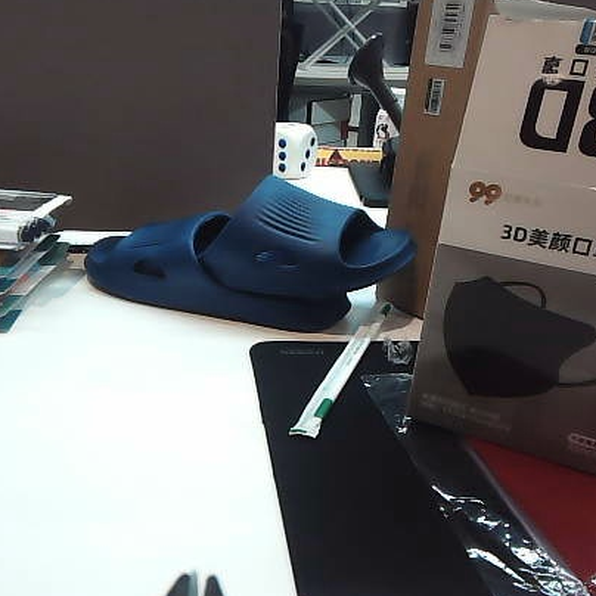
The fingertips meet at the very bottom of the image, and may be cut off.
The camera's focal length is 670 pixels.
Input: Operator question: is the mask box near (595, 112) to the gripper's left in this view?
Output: No.
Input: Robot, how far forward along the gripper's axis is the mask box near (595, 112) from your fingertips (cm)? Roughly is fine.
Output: 29 cm more.
